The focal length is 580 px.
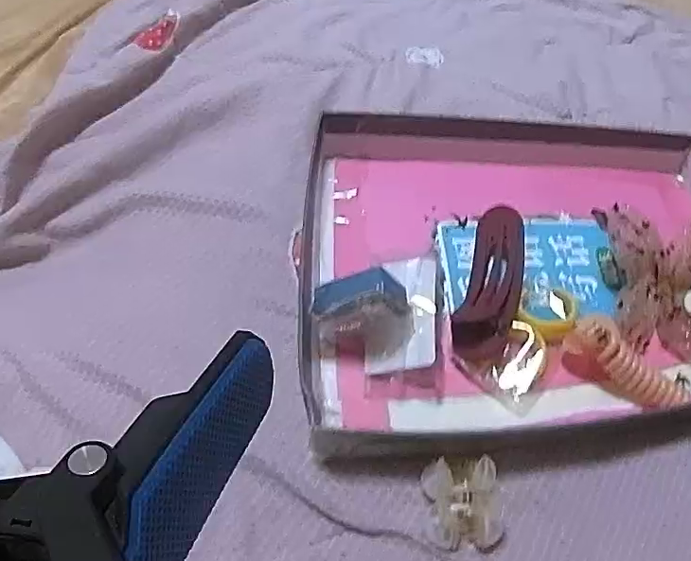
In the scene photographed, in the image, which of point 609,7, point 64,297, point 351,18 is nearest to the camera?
point 64,297

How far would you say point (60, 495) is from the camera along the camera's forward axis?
0.074m

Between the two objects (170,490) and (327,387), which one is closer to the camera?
(170,490)

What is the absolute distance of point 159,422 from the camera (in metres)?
0.092

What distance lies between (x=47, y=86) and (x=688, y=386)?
552 mm

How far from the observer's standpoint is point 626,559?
0.796 ft

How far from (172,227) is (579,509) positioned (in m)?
0.283

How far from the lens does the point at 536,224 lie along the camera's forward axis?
1.230ft

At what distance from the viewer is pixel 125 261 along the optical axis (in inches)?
13.69

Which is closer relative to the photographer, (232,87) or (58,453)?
(58,453)

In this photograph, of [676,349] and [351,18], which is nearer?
[676,349]

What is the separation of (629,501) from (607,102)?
0.358m

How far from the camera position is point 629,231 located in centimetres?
32.2

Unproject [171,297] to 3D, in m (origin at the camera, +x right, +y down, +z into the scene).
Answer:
(-0.102, 0.012, 0.332)

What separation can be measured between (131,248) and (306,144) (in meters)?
0.143

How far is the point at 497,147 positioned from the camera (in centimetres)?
40.5

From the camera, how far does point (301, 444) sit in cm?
28.4

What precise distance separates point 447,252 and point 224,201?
14.6 cm

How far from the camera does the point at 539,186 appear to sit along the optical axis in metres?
0.401

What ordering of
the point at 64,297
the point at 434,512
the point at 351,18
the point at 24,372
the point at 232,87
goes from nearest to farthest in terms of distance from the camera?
the point at 434,512 < the point at 24,372 < the point at 64,297 < the point at 232,87 < the point at 351,18

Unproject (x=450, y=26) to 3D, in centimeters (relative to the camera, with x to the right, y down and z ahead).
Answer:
(9.5, -24.6, 52.2)

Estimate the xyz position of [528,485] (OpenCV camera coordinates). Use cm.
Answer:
(8.5, 10.6, 27.1)

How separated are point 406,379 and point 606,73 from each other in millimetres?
387
